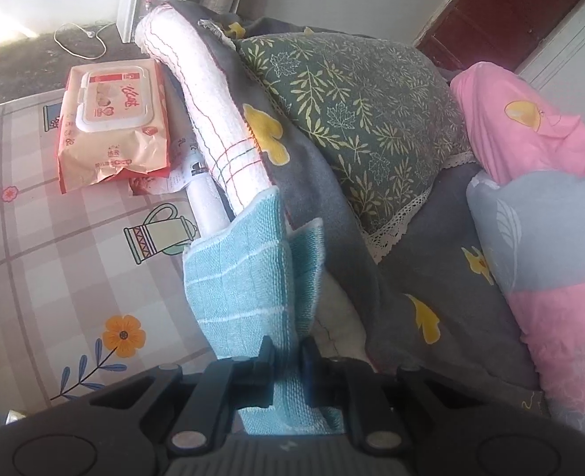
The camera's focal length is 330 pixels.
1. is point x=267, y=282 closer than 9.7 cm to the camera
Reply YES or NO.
NO.
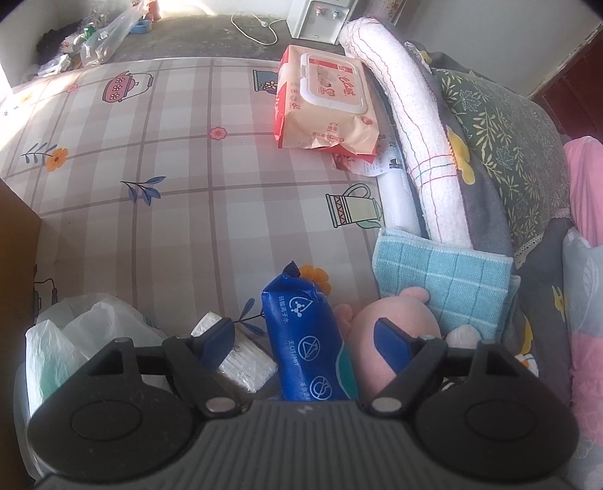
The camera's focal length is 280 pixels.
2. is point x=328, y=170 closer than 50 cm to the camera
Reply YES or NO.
YES.
